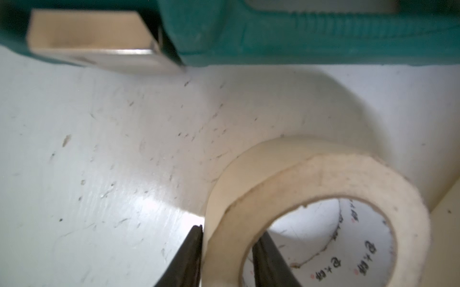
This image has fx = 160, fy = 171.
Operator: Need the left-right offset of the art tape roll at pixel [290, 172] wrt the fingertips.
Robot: 25 millimetres right
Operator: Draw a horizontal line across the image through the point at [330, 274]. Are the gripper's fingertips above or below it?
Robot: above
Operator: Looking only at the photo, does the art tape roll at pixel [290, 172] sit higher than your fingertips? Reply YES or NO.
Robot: YES
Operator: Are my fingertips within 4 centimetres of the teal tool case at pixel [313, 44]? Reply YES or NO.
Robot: NO
